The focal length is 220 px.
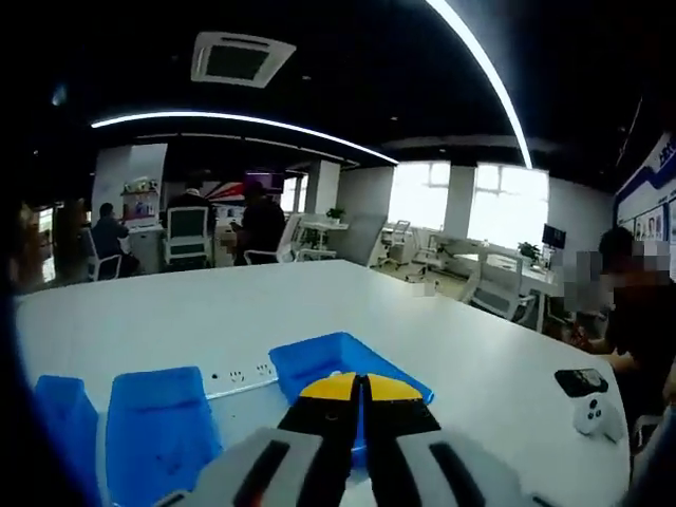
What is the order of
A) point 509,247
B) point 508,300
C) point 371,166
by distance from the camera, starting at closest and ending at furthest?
point 508,300
point 509,247
point 371,166

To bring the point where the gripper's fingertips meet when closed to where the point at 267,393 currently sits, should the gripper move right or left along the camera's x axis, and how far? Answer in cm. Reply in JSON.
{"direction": "left", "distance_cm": 10.9}

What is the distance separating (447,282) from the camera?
151.61 inches

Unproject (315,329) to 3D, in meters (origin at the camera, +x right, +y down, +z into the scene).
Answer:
(-0.078, 0.105, 0.424)

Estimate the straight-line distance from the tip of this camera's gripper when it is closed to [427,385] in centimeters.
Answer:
23.2

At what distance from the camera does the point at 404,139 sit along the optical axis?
12.815 ft

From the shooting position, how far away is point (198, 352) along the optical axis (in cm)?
27.9

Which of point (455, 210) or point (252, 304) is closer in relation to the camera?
point (252, 304)

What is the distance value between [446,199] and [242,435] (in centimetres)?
501.4

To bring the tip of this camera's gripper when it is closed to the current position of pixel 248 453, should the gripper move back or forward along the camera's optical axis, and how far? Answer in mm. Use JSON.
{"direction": "back", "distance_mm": 81}

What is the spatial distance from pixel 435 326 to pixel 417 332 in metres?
0.06

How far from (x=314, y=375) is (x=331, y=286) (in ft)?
1.32

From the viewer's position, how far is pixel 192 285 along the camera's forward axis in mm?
523

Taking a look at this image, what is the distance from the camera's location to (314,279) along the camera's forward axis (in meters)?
0.73

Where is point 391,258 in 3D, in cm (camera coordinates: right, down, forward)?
(73.8, -34.6, 446.8)

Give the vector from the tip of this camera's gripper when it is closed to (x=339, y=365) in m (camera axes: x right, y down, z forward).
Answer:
(-0.020, 0.086, 0.192)

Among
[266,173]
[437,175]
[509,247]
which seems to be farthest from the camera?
[437,175]

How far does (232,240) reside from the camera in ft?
6.19

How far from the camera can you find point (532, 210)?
313.6 cm

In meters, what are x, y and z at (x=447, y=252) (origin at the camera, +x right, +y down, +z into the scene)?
(1.933, -0.469, 4.371)

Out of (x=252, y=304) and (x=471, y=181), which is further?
(x=471, y=181)

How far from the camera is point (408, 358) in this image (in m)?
0.36

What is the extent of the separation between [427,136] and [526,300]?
11.789ft

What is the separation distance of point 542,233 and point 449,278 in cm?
218.0

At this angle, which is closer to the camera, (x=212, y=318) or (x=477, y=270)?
(x=212, y=318)

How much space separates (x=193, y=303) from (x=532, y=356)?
0.80m

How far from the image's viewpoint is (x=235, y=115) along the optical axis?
2.43 metres
